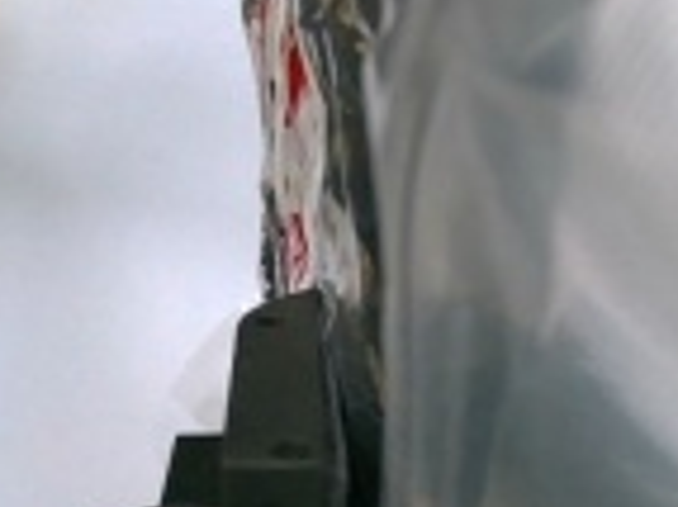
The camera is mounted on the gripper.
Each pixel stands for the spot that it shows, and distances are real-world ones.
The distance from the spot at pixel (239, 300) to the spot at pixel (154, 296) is 30 millimetres.
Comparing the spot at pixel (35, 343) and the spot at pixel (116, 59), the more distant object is the spot at pixel (116, 59).
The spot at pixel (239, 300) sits 344 millimetres from the camera.
